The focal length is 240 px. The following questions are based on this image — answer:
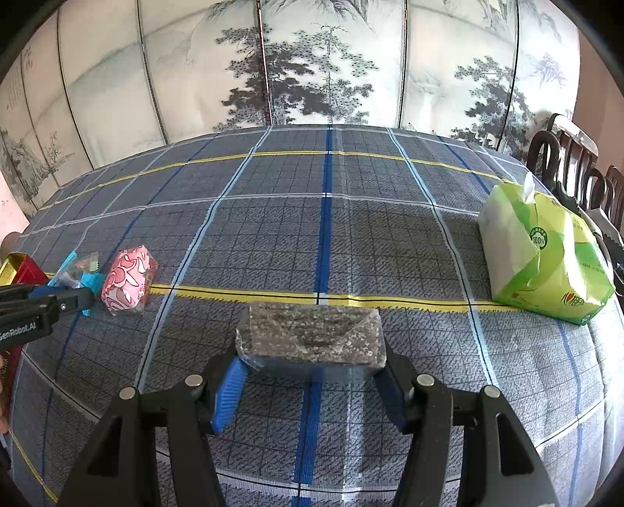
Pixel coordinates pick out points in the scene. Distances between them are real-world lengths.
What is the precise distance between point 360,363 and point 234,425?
0.071 metres

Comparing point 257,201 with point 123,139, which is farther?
point 123,139

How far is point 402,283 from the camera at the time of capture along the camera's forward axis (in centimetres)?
14.7

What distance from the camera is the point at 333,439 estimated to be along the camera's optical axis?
0.297 feet

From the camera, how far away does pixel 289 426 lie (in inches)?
3.77

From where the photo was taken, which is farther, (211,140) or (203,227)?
(211,140)

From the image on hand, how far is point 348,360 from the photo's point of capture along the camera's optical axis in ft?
0.278

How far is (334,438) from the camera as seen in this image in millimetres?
91

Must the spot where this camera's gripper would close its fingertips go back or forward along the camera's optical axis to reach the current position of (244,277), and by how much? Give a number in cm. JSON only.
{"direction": "forward", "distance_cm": 2.7}

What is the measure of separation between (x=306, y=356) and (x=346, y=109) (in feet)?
2.927

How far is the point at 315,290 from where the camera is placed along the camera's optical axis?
14.6cm

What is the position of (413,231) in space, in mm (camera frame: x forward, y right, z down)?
(178, 85, -31)

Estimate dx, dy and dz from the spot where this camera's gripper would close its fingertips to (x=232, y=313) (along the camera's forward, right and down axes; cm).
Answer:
(0.9, -4.6, -1.0)

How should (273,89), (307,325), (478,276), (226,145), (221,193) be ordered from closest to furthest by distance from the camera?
(307,325) < (478,276) < (221,193) < (226,145) < (273,89)

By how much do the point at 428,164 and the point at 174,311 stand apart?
31.9cm

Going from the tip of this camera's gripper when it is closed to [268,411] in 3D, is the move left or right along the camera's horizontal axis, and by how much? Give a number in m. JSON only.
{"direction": "left", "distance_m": 0.020}

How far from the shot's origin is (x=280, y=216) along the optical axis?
196mm

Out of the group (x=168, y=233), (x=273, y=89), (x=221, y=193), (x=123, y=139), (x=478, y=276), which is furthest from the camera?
(x=123, y=139)

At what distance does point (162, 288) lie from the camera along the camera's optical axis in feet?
0.501

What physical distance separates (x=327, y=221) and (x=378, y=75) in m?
0.806

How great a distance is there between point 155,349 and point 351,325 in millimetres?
120

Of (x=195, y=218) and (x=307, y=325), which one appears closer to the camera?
(x=307, y=325)

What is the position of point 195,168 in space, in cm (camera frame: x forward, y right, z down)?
(27.9, -15.2, -13.8)

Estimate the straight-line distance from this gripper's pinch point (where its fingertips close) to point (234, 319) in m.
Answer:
0.045

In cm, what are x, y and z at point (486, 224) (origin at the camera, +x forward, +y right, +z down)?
(15.8, 15.1, -3.8)

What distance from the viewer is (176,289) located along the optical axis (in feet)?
0.497

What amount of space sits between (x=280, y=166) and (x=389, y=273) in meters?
0.181
